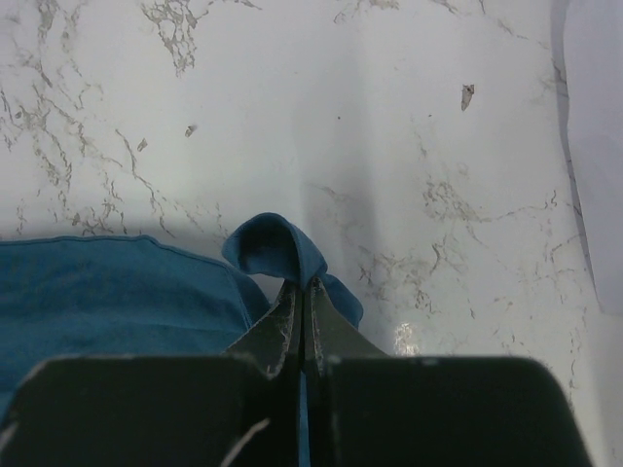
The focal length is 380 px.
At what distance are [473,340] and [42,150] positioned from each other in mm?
253

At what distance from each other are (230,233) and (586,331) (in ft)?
0.576

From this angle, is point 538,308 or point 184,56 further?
point 184,56

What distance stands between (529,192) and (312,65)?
12.4 cm

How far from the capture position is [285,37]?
0.655ft

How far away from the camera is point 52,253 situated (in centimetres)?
20.3

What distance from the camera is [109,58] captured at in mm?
213

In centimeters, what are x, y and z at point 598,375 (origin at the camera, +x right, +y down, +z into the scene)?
(13.1, 6.4, 17.1)

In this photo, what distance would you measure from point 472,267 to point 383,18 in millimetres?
133

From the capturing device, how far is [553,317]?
0.174 m

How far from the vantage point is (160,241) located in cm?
20.2

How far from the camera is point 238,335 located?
19.1 cm

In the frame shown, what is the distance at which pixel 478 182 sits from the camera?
0.598ft

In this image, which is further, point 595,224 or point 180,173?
point 180,173

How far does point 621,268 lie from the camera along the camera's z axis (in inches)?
6.60

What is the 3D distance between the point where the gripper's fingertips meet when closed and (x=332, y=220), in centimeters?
5.2

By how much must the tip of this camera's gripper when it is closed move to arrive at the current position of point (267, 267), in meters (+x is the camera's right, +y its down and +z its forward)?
(-0.015, -0.008, 0.000)

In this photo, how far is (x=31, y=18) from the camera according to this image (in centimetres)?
22.1

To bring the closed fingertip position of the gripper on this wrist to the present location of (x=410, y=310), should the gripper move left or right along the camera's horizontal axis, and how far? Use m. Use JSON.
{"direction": "right", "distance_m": 0.050}

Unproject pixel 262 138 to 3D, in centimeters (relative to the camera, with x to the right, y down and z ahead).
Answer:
(-2.5, -5.0, 19.8)

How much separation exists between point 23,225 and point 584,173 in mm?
293

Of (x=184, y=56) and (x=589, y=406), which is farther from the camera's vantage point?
(x=184, y=56)

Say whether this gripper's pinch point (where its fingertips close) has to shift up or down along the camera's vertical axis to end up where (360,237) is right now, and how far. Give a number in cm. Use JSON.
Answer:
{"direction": "up", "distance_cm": 1.9}

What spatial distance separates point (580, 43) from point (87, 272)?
271mm

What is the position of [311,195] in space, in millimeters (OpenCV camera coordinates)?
(1, -20, 193)
